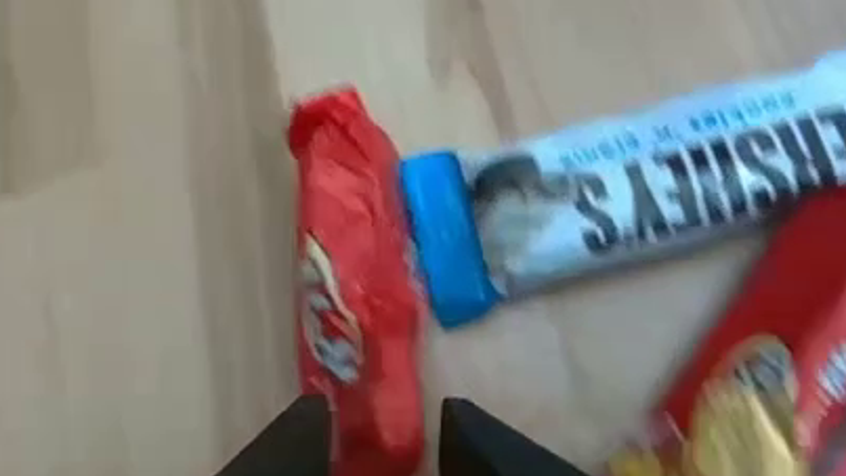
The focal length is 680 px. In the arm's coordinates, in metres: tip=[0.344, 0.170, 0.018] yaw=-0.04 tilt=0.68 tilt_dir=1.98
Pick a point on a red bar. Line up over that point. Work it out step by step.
Red bar: at (355, 344)
Where the gripper would land: (394, 421)
Offset right in the image ≈ -0.007 m
Offset up in the image ≈ 0.013 m
Image right, in the arm's axes = (cos(yaw), sin(yaw)) = (cos(-0.04), sin(-0.04)) = (0.999, -0.040)
Image up, in the arm's axes = (-sin(yaw), cos(yaw)) = (0.040, 0.999)
Move = offset right * image right + offset up * image up = -0.007 * (0.999, -0.040) + 0.013 * (0.040, 0.999) = (-0.006, 0.013) m
New position = tip + move = (0.344, 0.170) + (-0.006, 0.013) = (0.338, 0.183) m
Distance to move = sqrt((-0.006)^2 + 0.013^2) = 0.014 m
Lined up before the move (within 0.02 m)? 0.014 < 0.02, so yes
